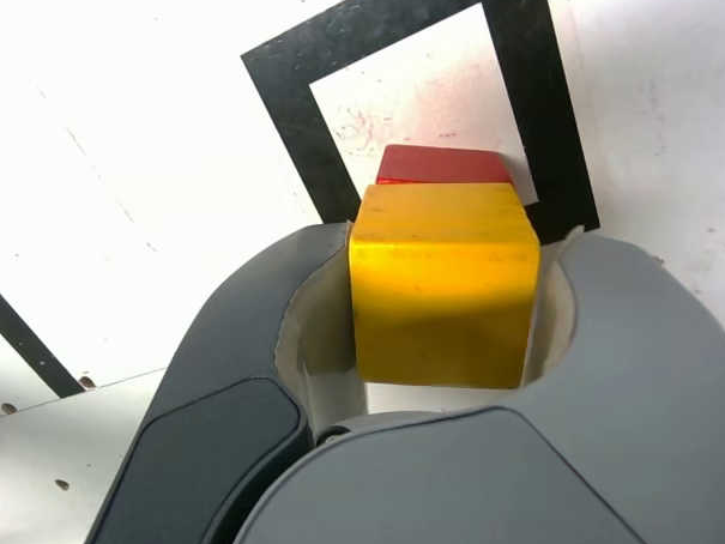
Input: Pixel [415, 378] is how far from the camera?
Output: 10.9 cm
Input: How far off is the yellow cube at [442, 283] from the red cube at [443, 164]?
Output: 6.6 cm
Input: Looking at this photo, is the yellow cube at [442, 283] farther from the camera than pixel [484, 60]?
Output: nope
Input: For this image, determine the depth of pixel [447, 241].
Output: 9.6 cm
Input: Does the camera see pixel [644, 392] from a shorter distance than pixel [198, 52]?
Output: yep
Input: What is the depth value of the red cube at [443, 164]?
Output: 15.2 cm
